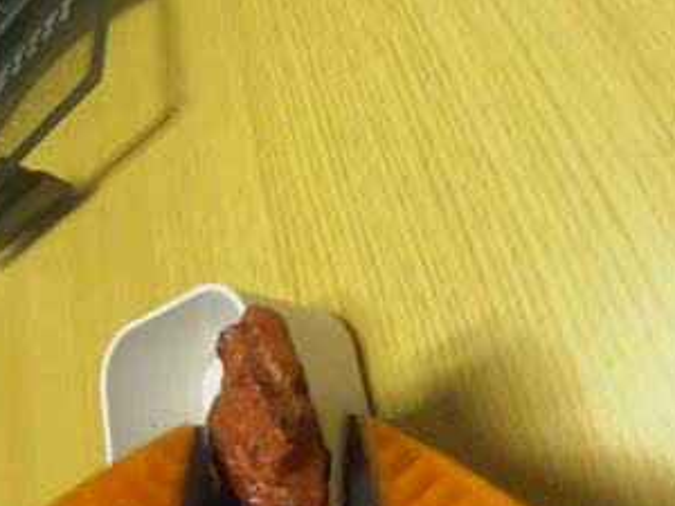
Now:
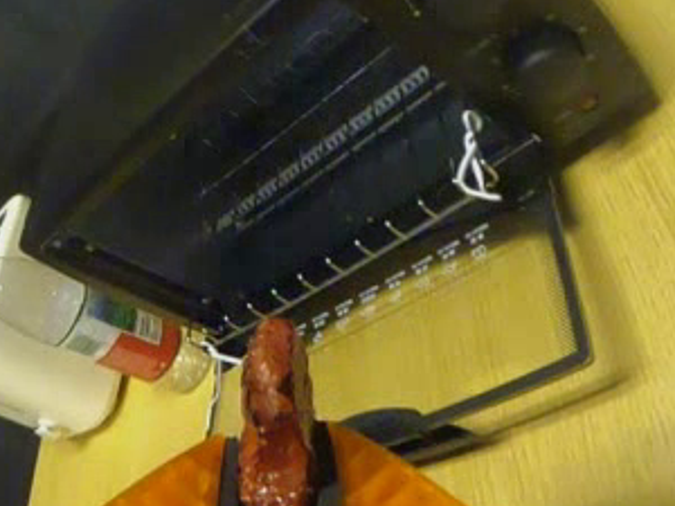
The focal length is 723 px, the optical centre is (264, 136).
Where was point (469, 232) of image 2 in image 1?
[62, 0]
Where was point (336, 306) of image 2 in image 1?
out of view
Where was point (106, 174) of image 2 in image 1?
out of view
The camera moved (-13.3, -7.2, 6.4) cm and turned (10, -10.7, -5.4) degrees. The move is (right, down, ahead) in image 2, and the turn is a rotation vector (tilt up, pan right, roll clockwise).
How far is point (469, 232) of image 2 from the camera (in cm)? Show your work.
Same point in image 1: (62, 0)
Lens distortion: too large to triangulate
Estimated depth: about 36.1 cm
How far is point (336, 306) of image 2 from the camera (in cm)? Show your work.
Same point in image 1: out of view, so can't triangulate
Estimated depth: about 42.8 cm
